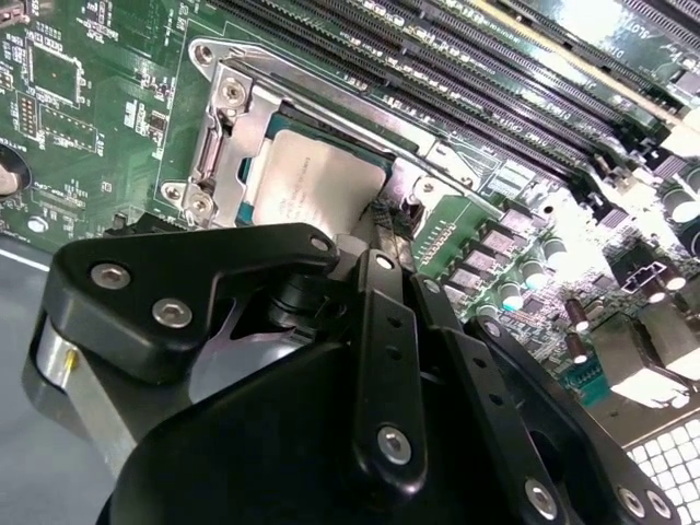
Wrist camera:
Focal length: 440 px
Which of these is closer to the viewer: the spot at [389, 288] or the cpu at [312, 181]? spot at [389, 288]
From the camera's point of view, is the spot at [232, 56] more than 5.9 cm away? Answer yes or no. yes
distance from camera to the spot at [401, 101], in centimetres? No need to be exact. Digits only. 13
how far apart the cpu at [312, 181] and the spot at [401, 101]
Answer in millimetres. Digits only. 39
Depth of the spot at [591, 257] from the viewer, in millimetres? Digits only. 165
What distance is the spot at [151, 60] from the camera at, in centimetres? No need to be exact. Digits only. 14
